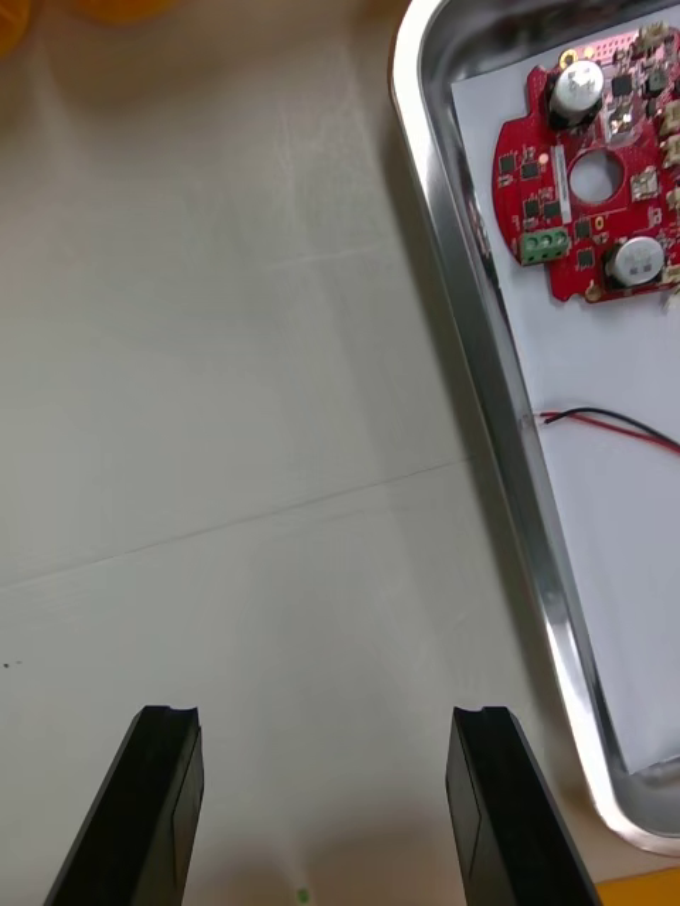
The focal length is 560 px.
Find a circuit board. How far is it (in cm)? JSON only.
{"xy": [597, 186], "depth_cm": 20.4}
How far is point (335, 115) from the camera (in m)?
0.214
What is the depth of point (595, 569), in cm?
23.8
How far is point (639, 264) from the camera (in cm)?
19.4
